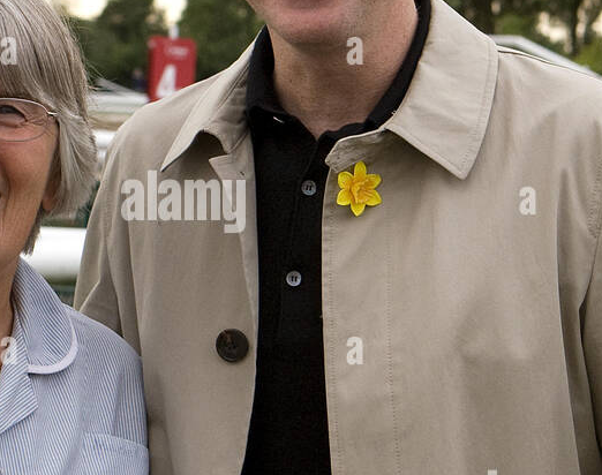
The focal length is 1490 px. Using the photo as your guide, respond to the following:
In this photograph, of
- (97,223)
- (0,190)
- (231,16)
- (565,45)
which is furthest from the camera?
(565,45)

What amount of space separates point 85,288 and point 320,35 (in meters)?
0.71

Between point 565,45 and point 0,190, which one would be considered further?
point 565,45

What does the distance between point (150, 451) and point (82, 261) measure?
47cm

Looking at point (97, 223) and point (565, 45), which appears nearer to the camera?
point (97, 223)

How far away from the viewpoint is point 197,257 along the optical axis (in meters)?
2.32

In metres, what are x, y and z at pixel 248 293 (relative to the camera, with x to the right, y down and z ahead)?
(-0.08, 0.08, 2.26)

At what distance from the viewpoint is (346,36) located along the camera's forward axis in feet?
7.40

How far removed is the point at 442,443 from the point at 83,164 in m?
0.69

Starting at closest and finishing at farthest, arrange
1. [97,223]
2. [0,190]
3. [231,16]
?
[0,190], [97,223], [231,16]

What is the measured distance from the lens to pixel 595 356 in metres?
2.18

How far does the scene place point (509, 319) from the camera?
214cm

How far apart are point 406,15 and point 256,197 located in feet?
1.24

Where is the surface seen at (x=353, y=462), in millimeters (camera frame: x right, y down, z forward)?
(75, 323, 2140)

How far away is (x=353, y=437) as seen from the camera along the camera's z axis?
214 centimetres

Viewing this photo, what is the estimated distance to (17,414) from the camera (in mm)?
2101

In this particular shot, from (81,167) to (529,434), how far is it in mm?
784

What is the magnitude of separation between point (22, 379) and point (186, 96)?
2.17 ft

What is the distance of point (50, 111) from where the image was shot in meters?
2.16

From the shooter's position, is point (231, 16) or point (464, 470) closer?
point (464, 470)

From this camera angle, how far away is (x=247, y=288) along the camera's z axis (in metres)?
2.26

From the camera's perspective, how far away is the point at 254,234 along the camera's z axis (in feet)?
7.47

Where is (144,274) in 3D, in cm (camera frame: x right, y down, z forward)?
(-26, 6, 242)
